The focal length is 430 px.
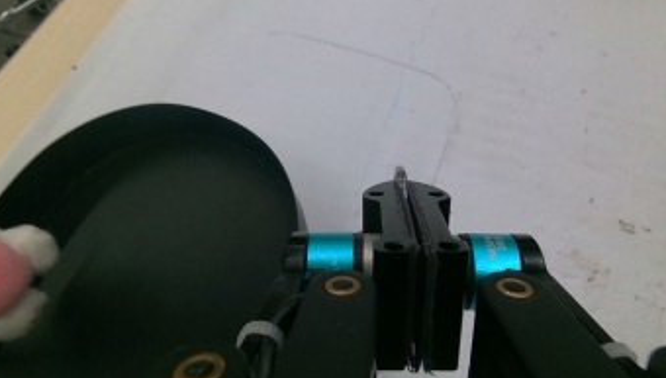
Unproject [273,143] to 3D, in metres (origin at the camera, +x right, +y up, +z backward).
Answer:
(-0.034, 0.026, -0.246)

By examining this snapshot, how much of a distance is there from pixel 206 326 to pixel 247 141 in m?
0.095

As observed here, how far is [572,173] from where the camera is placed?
0.220 metres

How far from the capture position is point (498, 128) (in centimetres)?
23.5

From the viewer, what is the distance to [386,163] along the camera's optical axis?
0.234 m

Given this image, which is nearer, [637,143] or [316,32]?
[637,143]

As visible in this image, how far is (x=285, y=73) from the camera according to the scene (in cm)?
26.4

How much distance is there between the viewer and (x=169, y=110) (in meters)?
0.229

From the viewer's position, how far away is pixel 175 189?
239 millimetres

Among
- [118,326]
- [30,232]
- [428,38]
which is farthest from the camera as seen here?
[428,38]

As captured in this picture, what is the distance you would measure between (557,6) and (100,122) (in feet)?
0.916

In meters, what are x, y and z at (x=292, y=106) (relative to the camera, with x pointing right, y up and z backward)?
(-0.023, 0.049, -0.254)

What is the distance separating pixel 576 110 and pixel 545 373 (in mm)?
225

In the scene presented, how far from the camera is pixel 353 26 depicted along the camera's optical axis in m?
0.274

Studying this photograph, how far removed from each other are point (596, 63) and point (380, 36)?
0.431ft

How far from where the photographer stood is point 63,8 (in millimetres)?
331

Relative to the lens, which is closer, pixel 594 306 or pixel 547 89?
pixel 594 306
